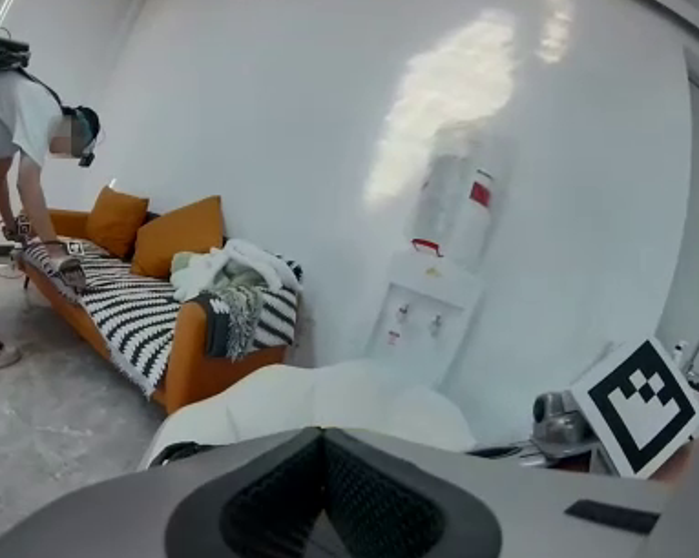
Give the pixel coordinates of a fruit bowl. I can't find the fruit bowl in this picture.
What's the depth of the spot at pixel (234, 141) in this frame (feet)? Round it. 4 feet
How far away does the spot at pixel (278, 163) sit from the point where this was shot (feet)? Round it. 4 feet
Where in the image can you see an orange striped sofa? (141, 314)
